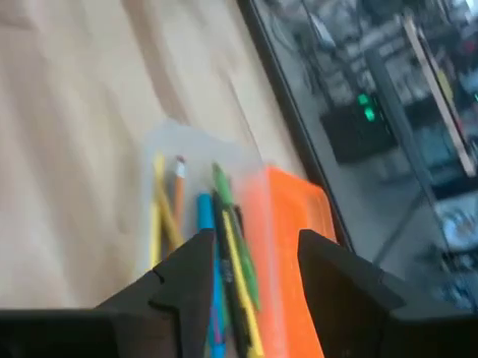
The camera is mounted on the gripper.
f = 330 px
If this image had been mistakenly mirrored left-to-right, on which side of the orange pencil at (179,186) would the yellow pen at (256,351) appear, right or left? left
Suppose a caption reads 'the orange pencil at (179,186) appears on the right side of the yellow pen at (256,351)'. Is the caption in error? yes
